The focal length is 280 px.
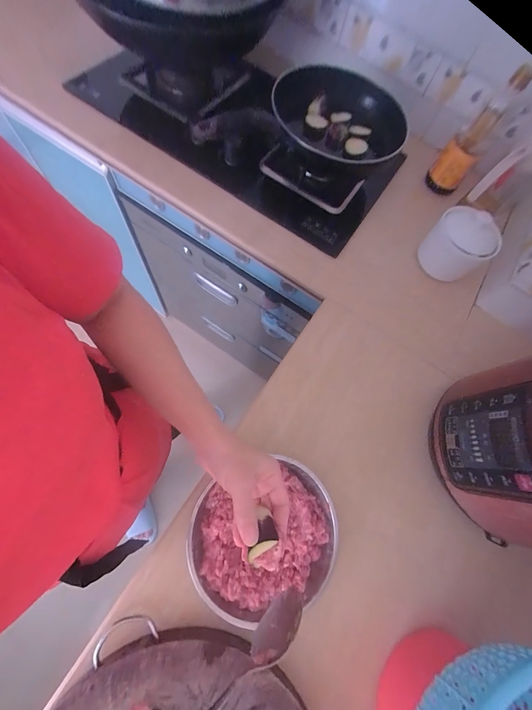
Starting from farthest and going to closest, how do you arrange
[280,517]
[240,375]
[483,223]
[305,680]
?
[240,375], [483,223], [305,680], [280,517]

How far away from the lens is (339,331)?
513 mm

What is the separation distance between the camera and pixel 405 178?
0.658 meters

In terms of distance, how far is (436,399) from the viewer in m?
0.479

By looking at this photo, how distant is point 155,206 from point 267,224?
0.306m

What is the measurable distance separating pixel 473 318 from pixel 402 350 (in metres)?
0.201

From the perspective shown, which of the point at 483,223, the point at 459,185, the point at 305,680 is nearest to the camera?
the point at 305,680

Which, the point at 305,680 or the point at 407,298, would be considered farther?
the point at 407,298

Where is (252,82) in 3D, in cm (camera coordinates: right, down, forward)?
(-3.6, -74.9, 78.9)

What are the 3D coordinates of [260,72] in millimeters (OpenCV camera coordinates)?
(-15, -725, 738)

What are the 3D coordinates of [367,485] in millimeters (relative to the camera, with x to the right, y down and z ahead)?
(161, 208, 429)

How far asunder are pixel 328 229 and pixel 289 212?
12.1cm

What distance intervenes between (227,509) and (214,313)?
71.3cm

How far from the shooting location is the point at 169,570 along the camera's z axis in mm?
375

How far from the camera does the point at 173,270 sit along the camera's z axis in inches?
35.30

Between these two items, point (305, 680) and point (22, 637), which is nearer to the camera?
point (305, 680)

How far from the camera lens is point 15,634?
27.76 inches

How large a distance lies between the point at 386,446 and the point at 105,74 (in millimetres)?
999

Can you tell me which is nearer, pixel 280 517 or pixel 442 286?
pixel 280 517

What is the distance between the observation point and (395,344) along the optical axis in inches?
20.31

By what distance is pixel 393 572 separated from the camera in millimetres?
393

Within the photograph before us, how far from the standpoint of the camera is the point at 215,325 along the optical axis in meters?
1.057

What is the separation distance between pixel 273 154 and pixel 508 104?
46.5 cm
